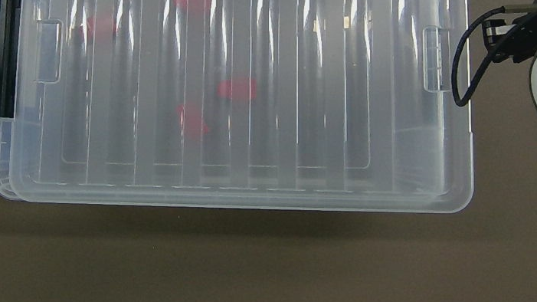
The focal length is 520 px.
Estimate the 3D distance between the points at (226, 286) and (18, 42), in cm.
48.1
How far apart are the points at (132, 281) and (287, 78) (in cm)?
41.2
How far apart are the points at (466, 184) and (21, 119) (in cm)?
56.4
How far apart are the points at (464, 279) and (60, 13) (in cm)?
72.8
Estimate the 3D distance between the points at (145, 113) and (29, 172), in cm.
16.6
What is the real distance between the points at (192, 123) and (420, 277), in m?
0.455
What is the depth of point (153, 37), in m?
0.692
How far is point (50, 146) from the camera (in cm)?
67.4
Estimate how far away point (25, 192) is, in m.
0.662
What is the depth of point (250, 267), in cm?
82.0
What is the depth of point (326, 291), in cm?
81.7
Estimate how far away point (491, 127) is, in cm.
84.8
